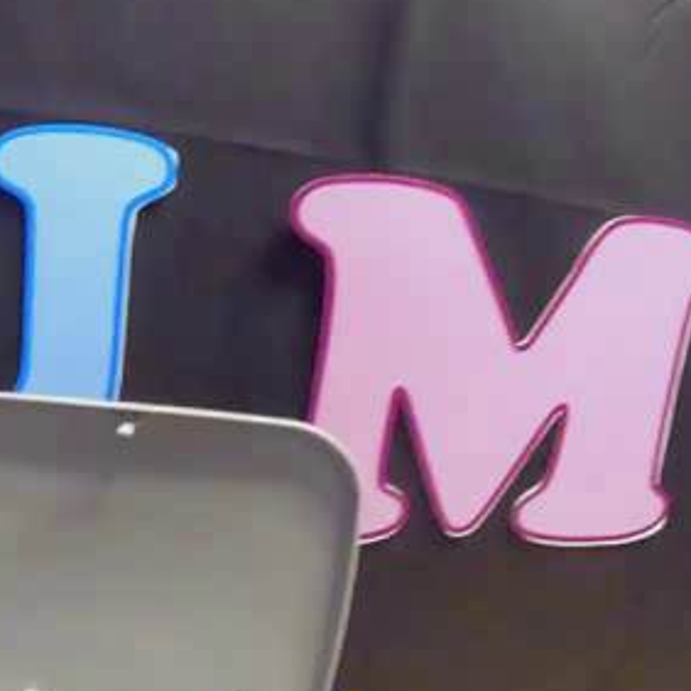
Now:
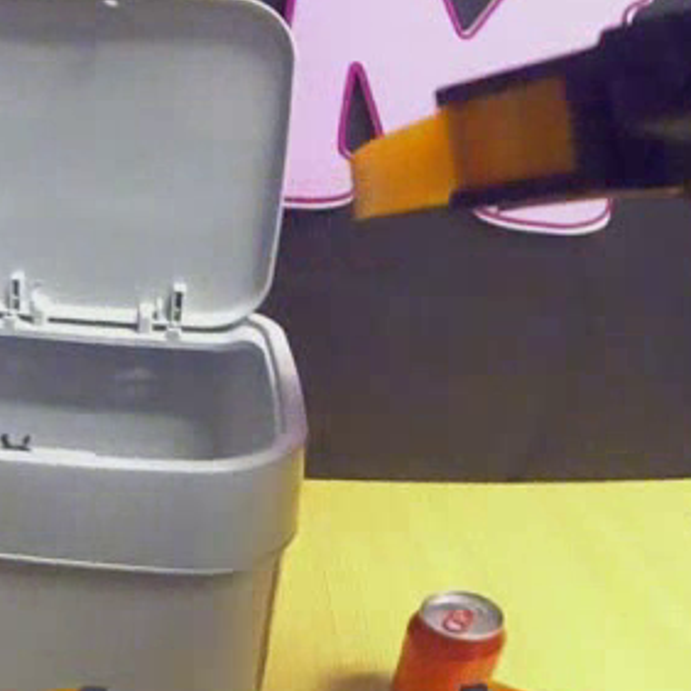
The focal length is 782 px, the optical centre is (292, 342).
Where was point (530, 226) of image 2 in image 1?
[580, 541]
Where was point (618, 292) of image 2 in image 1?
[661, 572]
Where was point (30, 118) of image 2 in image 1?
[37, 538]
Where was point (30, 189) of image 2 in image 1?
[41, 612]
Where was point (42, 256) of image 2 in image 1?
[57, 676]
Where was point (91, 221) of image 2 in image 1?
[114, 655]
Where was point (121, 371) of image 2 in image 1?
out of view
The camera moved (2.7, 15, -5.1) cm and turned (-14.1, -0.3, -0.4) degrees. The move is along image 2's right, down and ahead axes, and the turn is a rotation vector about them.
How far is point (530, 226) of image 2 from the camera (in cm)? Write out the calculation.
Same point in image 1: (580, 541)
Lens distortion: too large to triangulate
Estimated depth ≈ 70.4 cm
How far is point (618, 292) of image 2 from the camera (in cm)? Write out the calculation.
Same point in image 1: (661, 572)
Lens distortion: too large to triangulate
Estimated depth ≈ 75.7 cm
